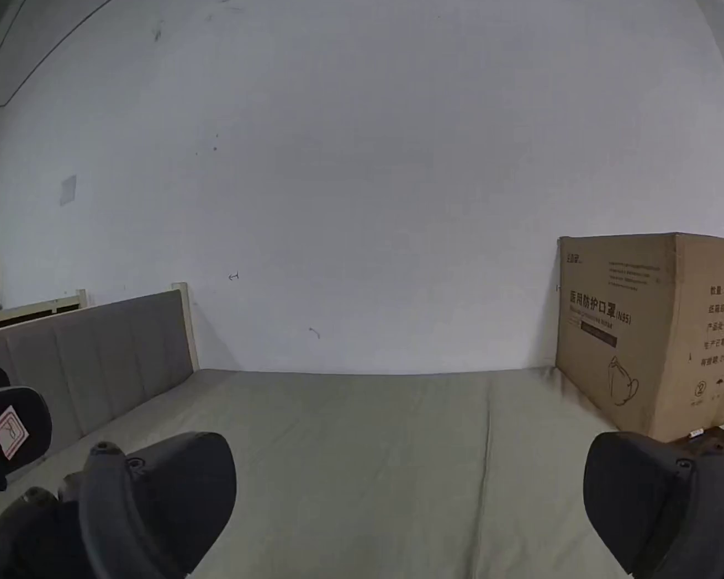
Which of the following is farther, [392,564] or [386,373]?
[386,373]

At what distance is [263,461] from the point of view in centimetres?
63.7

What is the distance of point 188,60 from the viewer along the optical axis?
45.05 inches

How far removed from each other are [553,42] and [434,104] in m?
0.621

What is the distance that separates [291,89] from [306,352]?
104.9 cm

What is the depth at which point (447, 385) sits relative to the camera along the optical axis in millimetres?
991

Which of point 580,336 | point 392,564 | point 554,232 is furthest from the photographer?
point 554,232

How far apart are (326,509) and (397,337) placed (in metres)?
0.719

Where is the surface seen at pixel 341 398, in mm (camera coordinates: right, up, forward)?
(-71, -345, 959)

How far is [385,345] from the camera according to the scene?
114.6cm

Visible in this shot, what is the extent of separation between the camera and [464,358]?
110.1cm

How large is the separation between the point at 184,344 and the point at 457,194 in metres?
1.247

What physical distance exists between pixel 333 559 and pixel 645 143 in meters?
1.658

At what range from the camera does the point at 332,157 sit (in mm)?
1092

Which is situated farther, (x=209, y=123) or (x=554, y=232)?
(x=209, y=123)

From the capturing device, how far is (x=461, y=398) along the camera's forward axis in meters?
0.886

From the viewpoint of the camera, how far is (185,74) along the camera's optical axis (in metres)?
1.156

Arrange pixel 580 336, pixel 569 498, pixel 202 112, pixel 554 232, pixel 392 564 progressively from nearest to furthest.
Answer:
pixel 392 564
pixel 569 498
pixel 580 336
pixel 554 232
pixel 202 112

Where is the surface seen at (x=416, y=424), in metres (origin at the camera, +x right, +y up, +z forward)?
(0.136, -0.356, 0.766)

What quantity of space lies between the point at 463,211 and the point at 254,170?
0.815 metres

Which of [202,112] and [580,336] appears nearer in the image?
[580,336]

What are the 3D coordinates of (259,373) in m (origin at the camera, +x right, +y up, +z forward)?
(-0.424, -0.339, 1.215)

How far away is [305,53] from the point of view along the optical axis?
41.38 inches
